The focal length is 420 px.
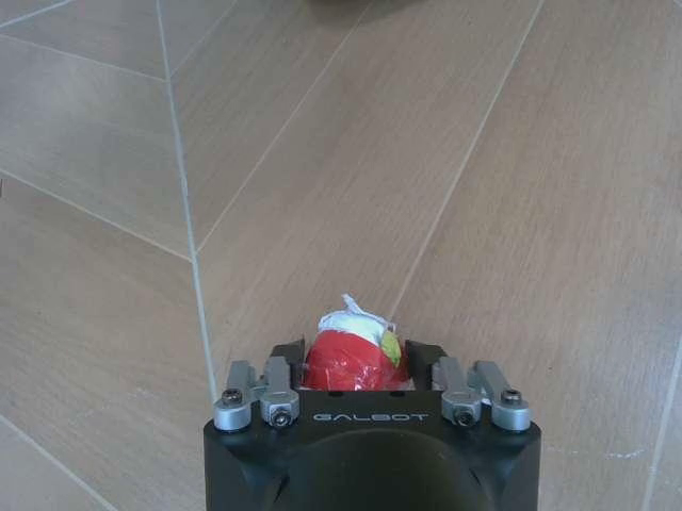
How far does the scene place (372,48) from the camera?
1.142 ft

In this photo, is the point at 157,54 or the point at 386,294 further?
the point at 157,54

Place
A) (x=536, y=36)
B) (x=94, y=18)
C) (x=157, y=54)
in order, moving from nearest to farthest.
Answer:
(x=536, y=36)
(x=157, y=54)
(x=94, y=18)

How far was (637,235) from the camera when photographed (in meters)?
0.239

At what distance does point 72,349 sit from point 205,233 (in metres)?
0.115

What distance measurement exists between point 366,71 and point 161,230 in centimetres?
20.4

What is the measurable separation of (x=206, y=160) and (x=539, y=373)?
10.80 inches

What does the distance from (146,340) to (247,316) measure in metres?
0.069

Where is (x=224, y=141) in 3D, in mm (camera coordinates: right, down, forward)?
(-90, -94, 333)

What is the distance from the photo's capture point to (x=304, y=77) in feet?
1.144

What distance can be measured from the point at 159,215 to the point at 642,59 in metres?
0.366

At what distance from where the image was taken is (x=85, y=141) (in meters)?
0.367

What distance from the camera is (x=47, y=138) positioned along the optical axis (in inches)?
14.89

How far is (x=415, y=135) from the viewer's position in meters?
0.299

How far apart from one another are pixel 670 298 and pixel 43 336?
0.387 metres

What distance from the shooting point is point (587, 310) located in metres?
0.227

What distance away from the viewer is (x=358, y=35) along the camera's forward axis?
35.9cm

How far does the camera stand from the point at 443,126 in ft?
0.980

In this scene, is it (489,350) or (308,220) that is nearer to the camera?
(489,350)

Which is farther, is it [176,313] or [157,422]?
[176,313]

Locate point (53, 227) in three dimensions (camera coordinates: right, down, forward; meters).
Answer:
(-0.224, -0.025, 0.328)

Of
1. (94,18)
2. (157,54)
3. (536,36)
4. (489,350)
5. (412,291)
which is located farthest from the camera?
(94,18)

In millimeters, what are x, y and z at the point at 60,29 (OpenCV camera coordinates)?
(-305, -254, 457)
